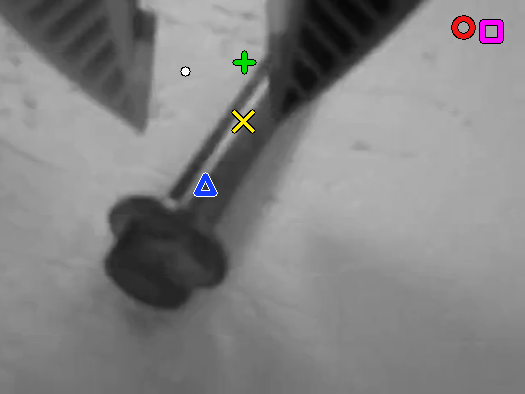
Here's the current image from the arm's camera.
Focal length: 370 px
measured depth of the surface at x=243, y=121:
11.1 centimetres
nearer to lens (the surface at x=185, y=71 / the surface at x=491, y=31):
the surface at x=491, y=31
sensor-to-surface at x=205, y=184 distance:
10.9 centimetres
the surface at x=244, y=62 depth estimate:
12.5 centimetres
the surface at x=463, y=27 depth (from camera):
10.9 centimetres
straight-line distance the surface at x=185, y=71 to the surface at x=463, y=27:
8.8 centimetres
